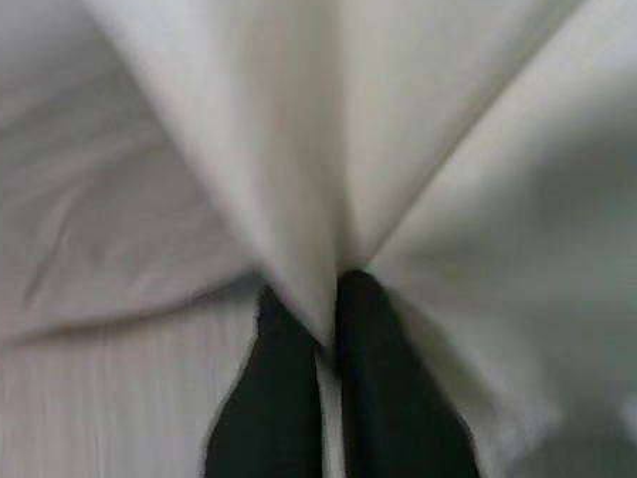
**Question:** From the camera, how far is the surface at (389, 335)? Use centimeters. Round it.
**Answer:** roughly 8 cm

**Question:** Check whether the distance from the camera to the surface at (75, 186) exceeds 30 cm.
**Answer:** no

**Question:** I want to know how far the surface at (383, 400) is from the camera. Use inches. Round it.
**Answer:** roughly 3 in

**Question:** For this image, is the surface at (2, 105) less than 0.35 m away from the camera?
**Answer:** yes

